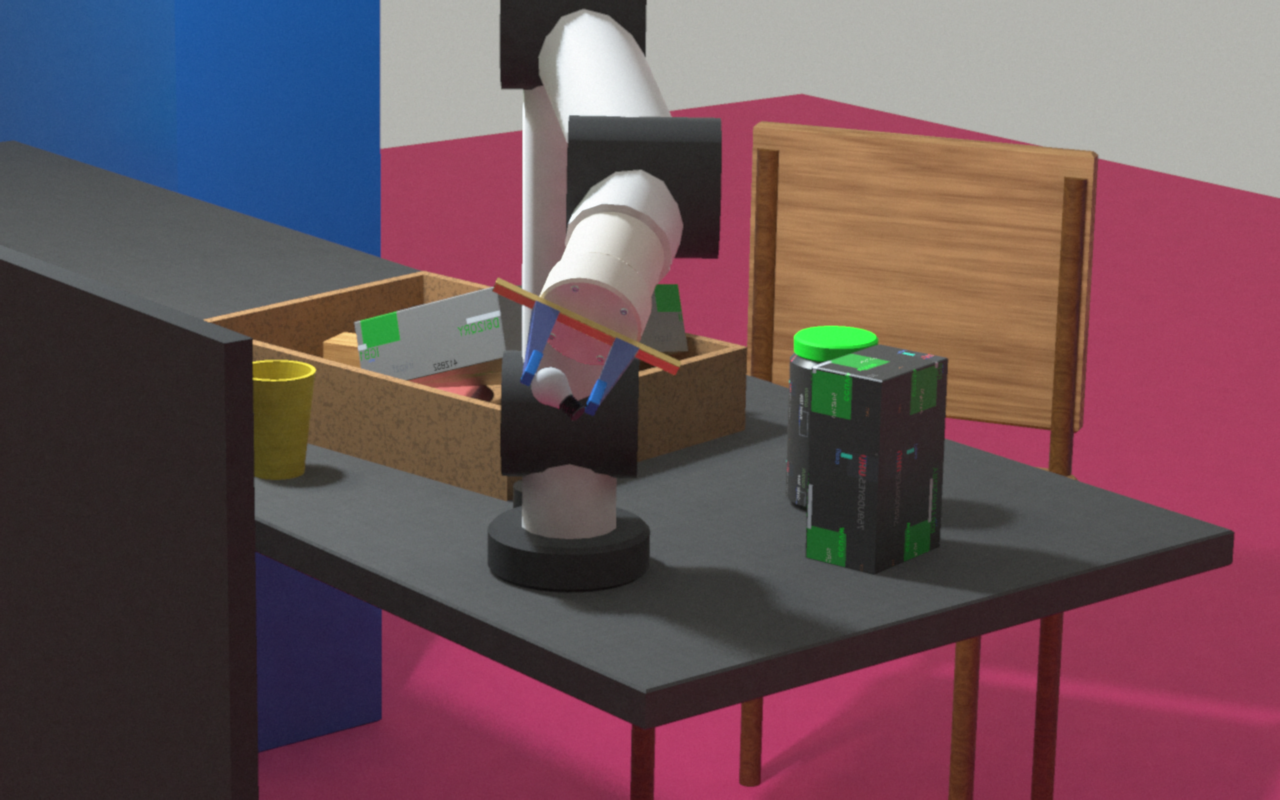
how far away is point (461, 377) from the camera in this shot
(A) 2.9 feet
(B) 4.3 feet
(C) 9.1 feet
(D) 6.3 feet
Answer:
C
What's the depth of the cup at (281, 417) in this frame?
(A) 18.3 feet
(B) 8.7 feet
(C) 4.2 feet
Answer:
B
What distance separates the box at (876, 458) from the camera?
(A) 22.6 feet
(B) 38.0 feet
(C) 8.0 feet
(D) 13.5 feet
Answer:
C
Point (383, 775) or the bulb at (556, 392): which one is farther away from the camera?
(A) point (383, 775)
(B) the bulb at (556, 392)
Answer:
A
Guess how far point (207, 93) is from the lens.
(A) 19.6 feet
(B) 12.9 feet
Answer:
B
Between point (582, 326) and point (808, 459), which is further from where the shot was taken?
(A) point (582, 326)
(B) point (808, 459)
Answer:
B
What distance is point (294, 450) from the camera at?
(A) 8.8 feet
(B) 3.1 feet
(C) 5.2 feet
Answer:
A
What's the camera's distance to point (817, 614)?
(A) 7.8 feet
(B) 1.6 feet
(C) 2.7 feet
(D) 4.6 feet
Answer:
A
